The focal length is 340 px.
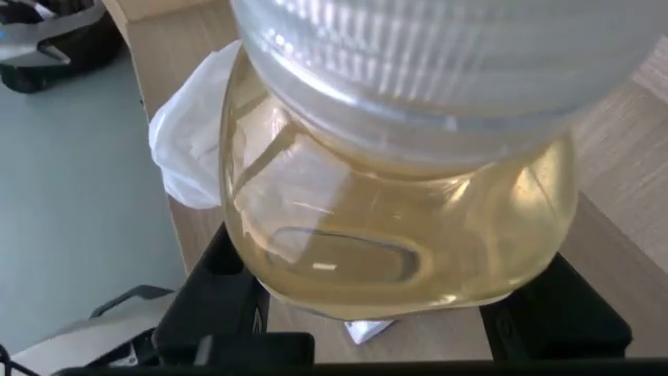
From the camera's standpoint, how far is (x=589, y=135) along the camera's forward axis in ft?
1.29

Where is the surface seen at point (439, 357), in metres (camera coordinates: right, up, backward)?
(0.106, -0.171, -0.338)

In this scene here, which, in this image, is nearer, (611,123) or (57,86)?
(611,123)

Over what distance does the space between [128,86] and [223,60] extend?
156.5 cm

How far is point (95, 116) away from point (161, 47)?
3.885 feet

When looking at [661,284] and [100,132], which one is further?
[100,132]

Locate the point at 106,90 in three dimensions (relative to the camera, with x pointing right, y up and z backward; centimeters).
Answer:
(-108.0, 45.8, -160.5)

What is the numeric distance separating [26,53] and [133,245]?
1.01m

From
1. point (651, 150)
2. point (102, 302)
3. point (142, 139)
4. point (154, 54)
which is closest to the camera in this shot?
point (651, 150)

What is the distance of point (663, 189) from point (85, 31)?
199.2 centimetres

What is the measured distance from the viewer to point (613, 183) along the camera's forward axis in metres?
0.39

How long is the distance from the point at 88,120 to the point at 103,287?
81.3 cm

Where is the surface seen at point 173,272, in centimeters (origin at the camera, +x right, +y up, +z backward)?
(-53.6, -28.8, -113.6)

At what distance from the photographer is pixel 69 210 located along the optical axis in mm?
1255

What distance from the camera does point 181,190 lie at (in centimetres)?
39.6

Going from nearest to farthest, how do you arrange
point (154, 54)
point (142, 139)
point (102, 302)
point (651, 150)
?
point (651, 150) → point (154, 54) → point (102, 302) → point (142, 139)

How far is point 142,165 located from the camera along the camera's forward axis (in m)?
1.39

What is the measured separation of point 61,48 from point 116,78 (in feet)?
0.76

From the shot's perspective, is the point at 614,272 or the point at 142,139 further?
the point at 142,139

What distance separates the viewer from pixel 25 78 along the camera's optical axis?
1.50 metres

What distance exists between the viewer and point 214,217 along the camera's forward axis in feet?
1.38

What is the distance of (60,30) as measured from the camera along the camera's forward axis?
4.828 ft

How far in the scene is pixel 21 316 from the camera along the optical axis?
3.402 ft
